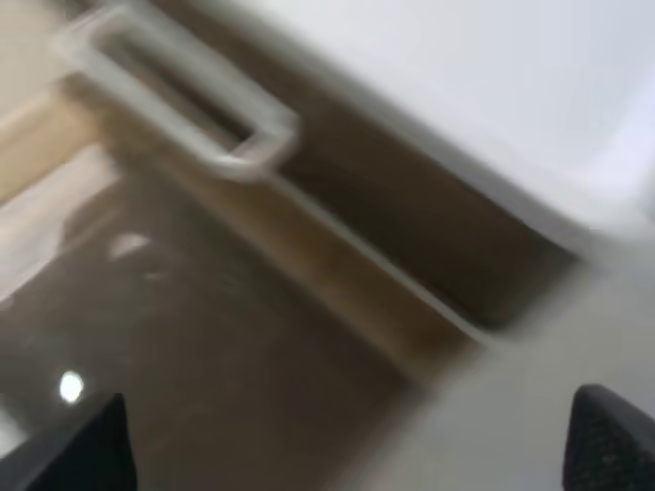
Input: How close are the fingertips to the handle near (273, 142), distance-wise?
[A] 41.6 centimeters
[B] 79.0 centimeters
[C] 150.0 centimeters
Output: A
